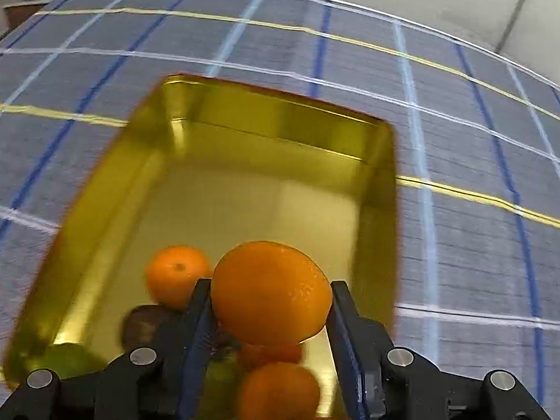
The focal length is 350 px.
Query: Does the smooth round orange near (269, 294) span less than 0.01m in width? True or false?
Result: false
Query: State whether the smooth round orange near (269, 294) lies to the right or left of the brown kiwi-like fruit near (142, 323) as seen in the image.
Result: right
Query: If the red tomato near (254, 356) stays put, which way does the brown kiwi-like fruit near (142, 323) go to reach it, right or left?
Result: right
Query: What is the depth of the red tomato near (254, 356) relative to the smooth round orange near (269, 294), as seen from the camera: farther or closer?
Result: farther
Query: If the robot picked up the smooth round orange near (269, 294) and carried it to the brown kiwi-like fruit near (142, 323), would that object end up farther from the camera or closer to it than where it started?
Result: farther
